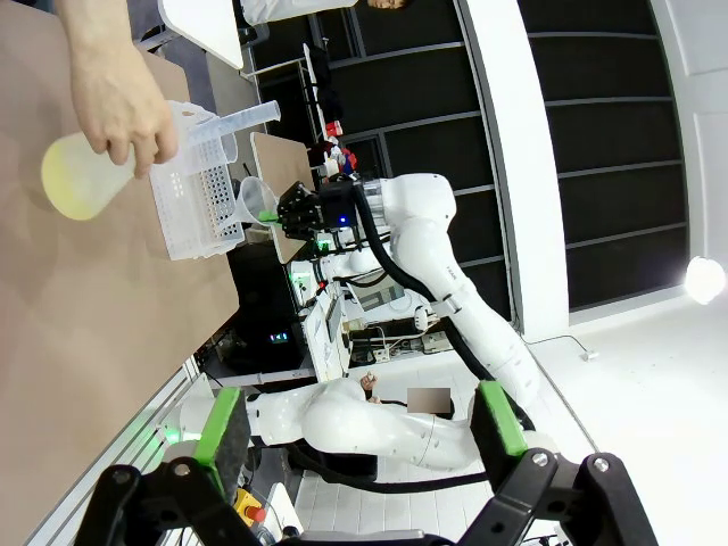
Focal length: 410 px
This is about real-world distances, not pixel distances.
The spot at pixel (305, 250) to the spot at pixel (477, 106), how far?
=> Close to 3.38 m.
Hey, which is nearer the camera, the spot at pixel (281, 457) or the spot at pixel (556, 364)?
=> The nearer one is the spot at pixel (281, 457).
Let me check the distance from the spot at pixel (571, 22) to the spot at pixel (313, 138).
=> It comes to 3.46 m.
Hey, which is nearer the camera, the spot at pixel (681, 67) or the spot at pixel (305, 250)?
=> Closer: the spot at pixel (305, 250)
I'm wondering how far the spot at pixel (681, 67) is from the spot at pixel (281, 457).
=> They're about 5.95 m apart.
